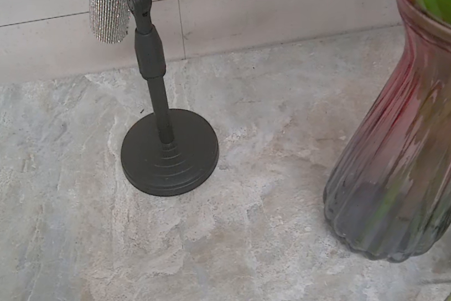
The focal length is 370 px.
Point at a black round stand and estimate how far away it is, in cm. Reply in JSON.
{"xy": [165, 170], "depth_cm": 40.5}
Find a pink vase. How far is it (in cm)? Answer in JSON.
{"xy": [409, 161], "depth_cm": 26.1}
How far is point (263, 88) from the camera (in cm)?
47.8
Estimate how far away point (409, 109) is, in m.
0.245
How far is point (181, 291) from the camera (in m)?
0.343
